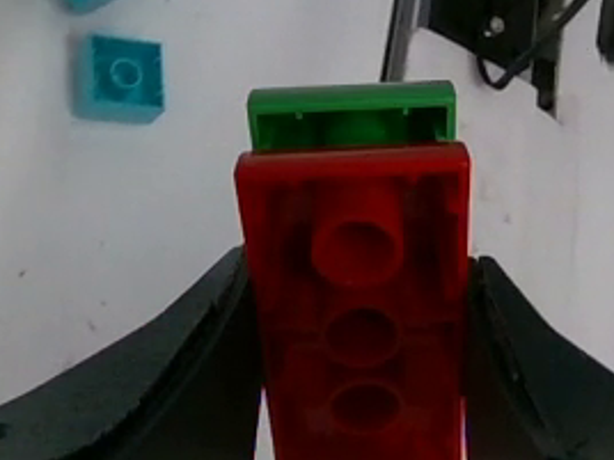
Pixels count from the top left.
To put a marker next to the green brick near x=406, y=110 on the side farthest from the blue brick near x=115, y=72, should it go on the right or left of the green brick near x=406, y=110 in the photo?

right

Of the green brick near x=406, y=110 and the blue brick near x=115, y=72, is the green brick near x=406, y=110 the one that isn't nearer the camera?

no

Name the side of the blue brick near x=115, y=72 where the green brick near x=406, y=110 is, right or left.

right

